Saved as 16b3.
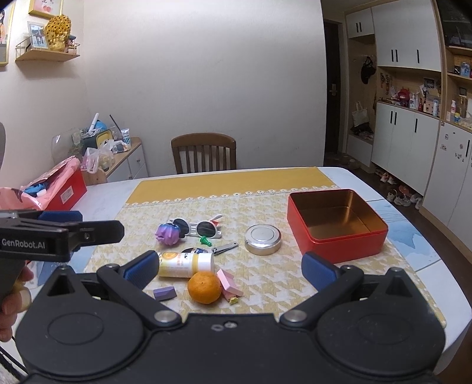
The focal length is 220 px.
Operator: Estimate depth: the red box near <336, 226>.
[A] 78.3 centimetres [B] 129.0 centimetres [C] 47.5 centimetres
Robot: [C] 47.5 centimetres
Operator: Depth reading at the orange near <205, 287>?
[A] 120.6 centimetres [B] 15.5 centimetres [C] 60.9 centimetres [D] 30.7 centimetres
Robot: [D] 30.7 centimetres
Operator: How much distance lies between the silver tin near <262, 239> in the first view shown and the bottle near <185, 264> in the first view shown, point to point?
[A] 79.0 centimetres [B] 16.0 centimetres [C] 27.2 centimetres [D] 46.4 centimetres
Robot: [B] 16.0 centimetres
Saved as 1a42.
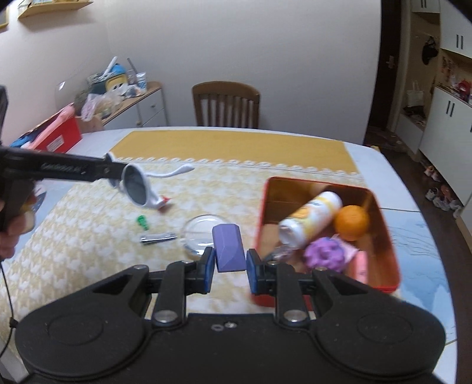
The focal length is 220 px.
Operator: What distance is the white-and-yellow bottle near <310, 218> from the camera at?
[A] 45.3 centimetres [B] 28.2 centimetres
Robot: [B] 28.2 centimetres
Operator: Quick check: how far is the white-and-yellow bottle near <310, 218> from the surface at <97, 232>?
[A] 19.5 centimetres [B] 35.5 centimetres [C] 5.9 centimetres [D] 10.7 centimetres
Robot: [B] 35.5 centimetres
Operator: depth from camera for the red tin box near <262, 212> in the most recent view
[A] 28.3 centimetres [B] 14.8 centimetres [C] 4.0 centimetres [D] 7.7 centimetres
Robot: [A] 28.3 centimetres
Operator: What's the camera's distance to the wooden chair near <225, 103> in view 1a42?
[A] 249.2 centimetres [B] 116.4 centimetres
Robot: [B] 116.4 centimetres
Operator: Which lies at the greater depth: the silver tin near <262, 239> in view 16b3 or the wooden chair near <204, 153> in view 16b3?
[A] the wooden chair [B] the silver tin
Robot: [A] the wooden chair
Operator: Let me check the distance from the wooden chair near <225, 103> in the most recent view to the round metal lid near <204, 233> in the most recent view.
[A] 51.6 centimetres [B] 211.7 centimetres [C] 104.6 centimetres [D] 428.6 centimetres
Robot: [C] 104.6 centimetres
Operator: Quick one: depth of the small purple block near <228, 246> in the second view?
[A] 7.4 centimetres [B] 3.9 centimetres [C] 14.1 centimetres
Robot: [C] 14.1 centimetres
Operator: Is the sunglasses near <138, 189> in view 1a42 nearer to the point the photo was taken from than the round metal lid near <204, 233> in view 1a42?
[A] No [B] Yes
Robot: [B] Yes
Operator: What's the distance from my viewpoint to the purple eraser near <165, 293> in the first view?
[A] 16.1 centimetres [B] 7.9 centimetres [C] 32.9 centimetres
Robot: [C] 32.9 centimetres
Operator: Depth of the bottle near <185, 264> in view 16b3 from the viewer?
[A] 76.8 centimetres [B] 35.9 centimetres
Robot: [B] 35.9 centimetres
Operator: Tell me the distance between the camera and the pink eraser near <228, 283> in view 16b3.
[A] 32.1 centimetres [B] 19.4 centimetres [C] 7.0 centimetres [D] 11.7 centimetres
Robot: [A] 32.1 centimetres
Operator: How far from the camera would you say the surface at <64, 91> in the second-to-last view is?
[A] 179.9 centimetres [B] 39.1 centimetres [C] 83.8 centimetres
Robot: [C] 83.8 centimetres
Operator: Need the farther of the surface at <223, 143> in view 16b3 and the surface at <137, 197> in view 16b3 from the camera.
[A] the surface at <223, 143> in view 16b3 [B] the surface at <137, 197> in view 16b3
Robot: [A] the surface at <223, 143> in view 16b3
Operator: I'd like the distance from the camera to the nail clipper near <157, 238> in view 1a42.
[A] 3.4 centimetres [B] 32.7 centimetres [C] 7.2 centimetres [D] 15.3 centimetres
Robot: [B] 32.7 centimetres
